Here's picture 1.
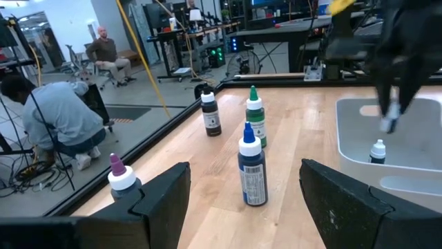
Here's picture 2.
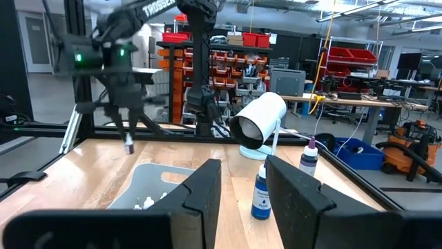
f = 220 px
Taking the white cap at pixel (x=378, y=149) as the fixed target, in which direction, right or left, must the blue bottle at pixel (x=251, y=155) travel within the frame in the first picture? right
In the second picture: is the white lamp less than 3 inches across no
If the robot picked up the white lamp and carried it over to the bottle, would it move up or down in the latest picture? down
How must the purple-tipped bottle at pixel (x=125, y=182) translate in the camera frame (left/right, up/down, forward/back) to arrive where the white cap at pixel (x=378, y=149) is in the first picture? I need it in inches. right 12.9 inches / up 1.3 inches / forward 2.4 inches
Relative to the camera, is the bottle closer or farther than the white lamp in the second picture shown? closer
